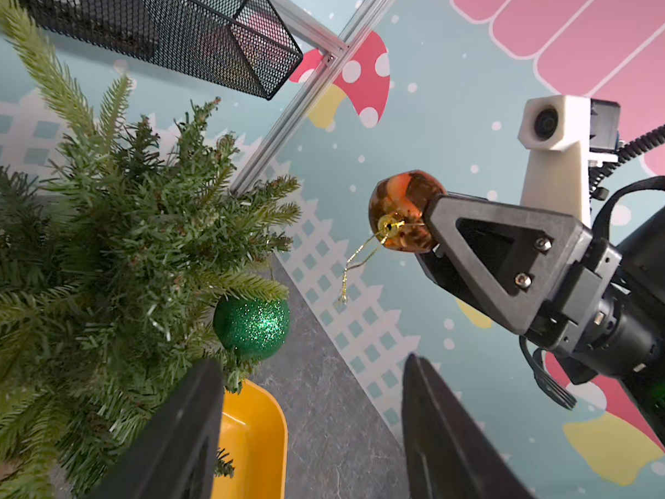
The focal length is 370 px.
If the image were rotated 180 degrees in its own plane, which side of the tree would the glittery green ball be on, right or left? Left
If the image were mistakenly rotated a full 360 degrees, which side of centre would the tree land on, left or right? Left
